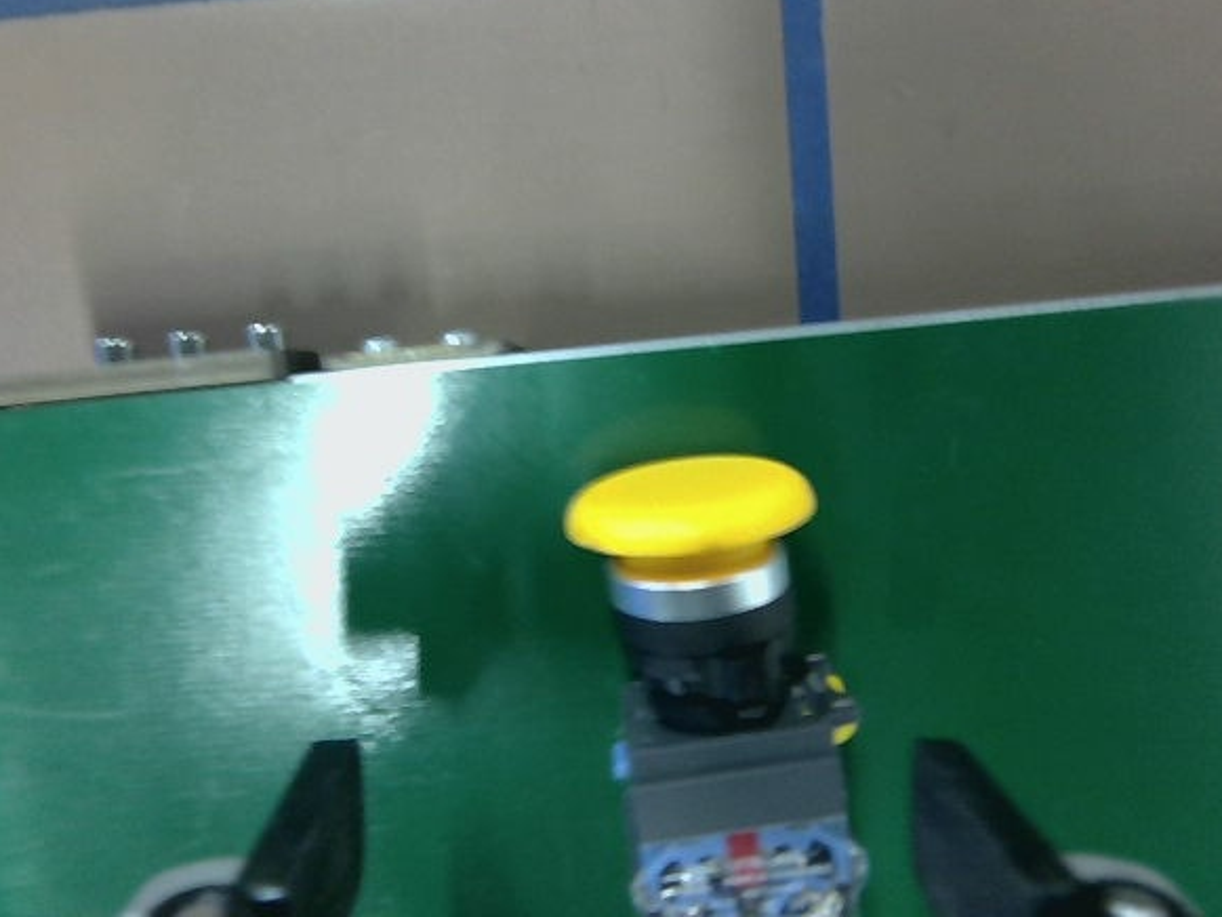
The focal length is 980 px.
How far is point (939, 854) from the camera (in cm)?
13.7
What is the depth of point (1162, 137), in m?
0.238
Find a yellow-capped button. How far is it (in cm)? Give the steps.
Position in the image: (707, 505)
Endpoints: (567, 516), (815, 498)
Size in pixels = √((815 - 567)² + (516 - 498)²) = 249 px
Actual size ≈ 4.4 cm
Depth = focal length · actual size / size in pixels = 980 · 4.4 / 249 = 17.3 cm
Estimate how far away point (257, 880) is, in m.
0.111
